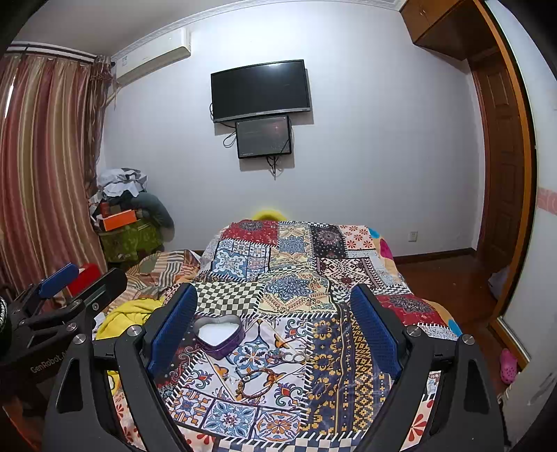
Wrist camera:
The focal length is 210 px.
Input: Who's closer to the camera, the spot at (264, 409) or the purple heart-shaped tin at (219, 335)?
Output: the spot at (264, 409)
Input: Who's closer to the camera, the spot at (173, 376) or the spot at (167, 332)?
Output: the spot at (167, 332)
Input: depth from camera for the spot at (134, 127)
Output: 1566 millimeters
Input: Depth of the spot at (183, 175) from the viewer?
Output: 1660 millimeters
